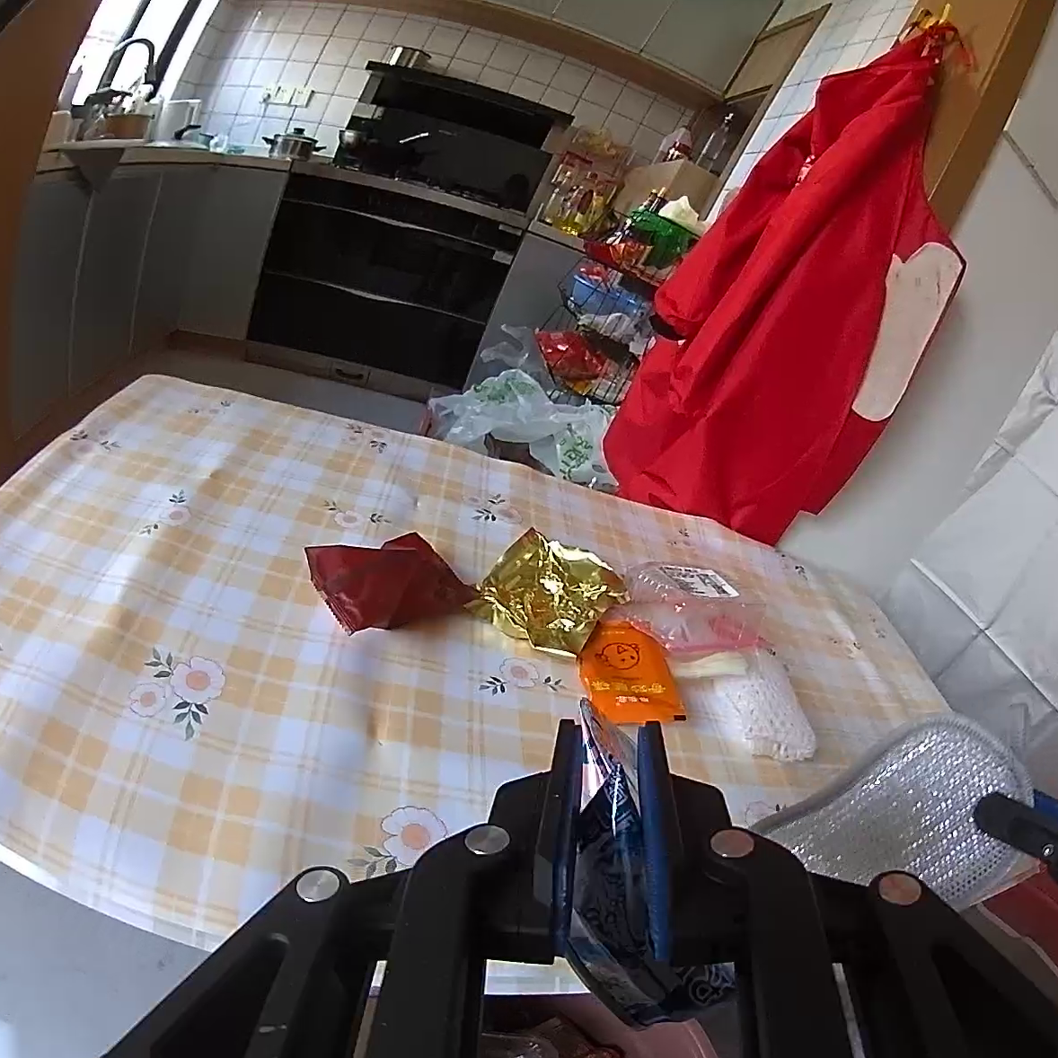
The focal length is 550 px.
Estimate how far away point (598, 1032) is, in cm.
38.9
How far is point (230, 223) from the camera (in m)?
1.25
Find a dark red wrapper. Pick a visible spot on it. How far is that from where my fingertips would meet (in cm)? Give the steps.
Where the fingertips would meet: at (605, 736), depth ≈ 13.1 cm
Dark red wrapper: at (392, 585), depth ≈ 36.3 cm
Ahead = object depth − fingertip depth = 36.3 − 13.1 = 23.2 cm
Right of the fingertips ≈ -14.7 cm
Down from the fingertips ≈ -4.0 cm
Straight-line distance = √(ahead² + right² + down²) = √(23.2² + (-14.7)² + (-4.0)²) = 27.8 cm
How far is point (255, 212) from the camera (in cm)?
126.8
